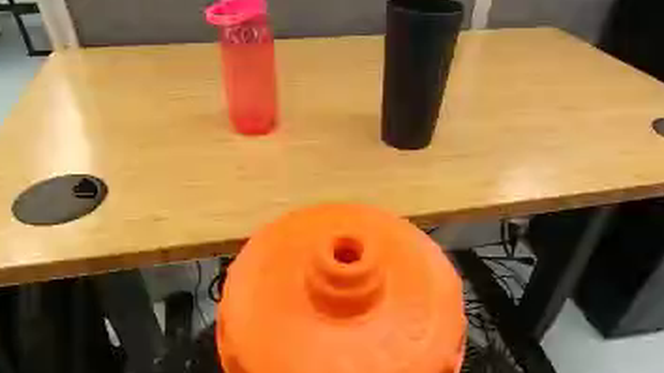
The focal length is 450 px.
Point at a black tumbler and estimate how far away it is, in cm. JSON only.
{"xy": [421, 21], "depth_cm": 47.8}
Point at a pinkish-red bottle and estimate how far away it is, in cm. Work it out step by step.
Pixel: (241, 8)
Edges: (222, 63), (272, 54)
Size in the image = sqrt((272 - 222)^2 + (63 - 54)^2) = 51 px
Physical size: about 6.2 cm
Distance from the camera = focal length * physical size / size in the image = 450 * 6.2 / 51 = 54.7 cm
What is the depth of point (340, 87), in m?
0.740
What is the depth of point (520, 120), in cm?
66.6
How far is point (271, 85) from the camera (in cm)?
58.3
